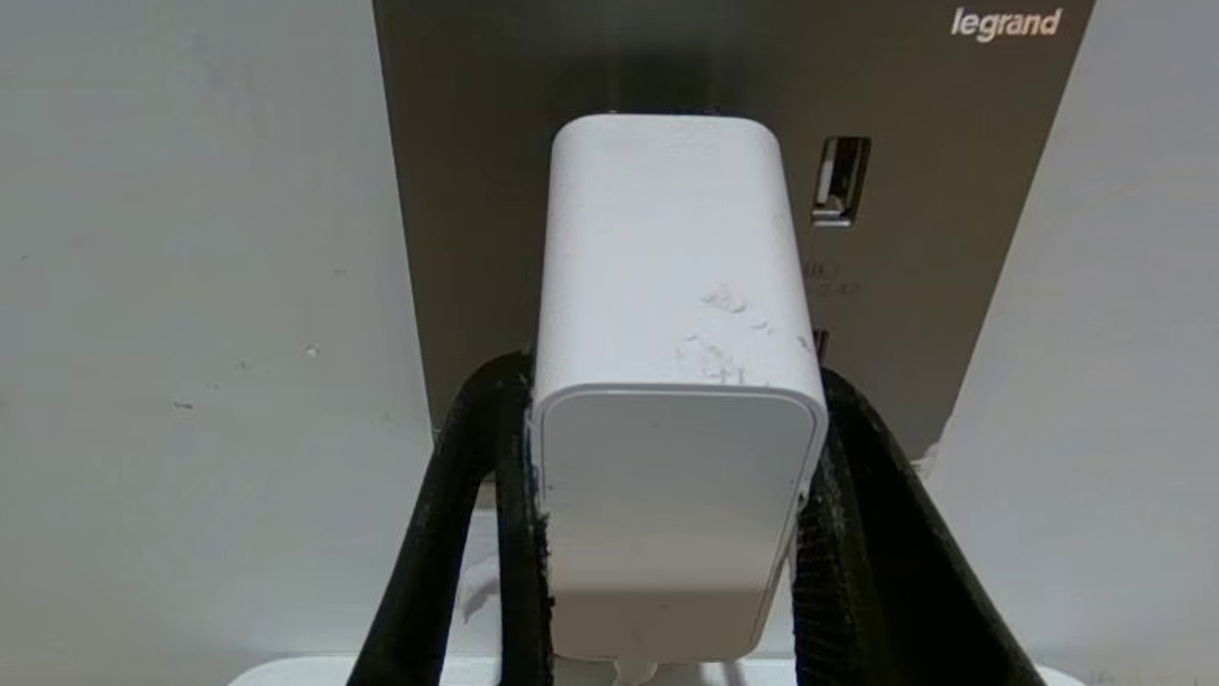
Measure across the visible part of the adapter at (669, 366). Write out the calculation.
Physical size ≈ 7.0 cm
Edges: (636, 116), (709, 662)
Apparent size = √((709 - 636)² + (662 - 116)²) = 551 px
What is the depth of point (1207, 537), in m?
0.196
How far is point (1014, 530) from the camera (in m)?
0.195
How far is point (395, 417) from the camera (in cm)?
17.7
